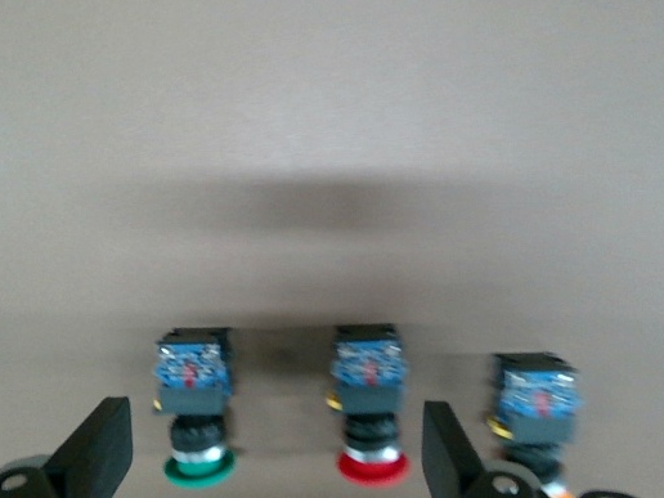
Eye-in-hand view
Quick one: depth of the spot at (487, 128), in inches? Roughly 10.3in.
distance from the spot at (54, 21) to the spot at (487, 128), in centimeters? About 23.5cm.
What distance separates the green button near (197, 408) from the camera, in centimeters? Looks like 25.8cm.
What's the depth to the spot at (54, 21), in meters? It's about 0.252m away.
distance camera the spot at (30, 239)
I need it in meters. The spot at (30, 239) sits about 0.273m away.
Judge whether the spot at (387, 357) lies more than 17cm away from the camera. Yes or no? Yes
